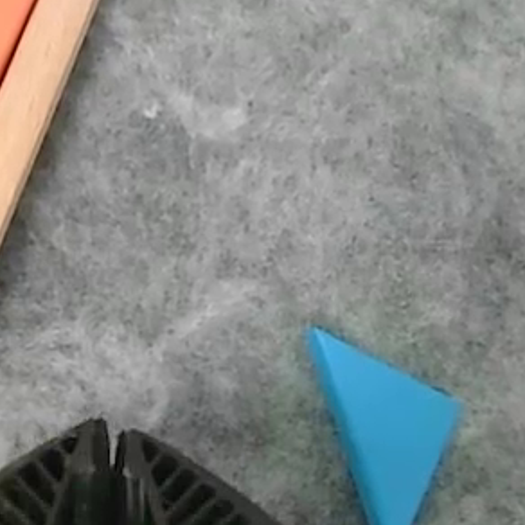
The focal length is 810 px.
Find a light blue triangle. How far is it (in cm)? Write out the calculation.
Position in the image: (383, 427)
Opposite edges: (342, 448), (459, 407)
Span in the image = sqrt((459 - 342)**2 + (448 - 407)**2) = 124 px
Actual span ~ 2.6 cm
Distance from the camera = focal length * actual span / span in the image = 810 * 2.6 / 124 = 17.0 cm
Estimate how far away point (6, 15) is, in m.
0.154
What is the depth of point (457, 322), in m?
0.174
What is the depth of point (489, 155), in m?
0.179
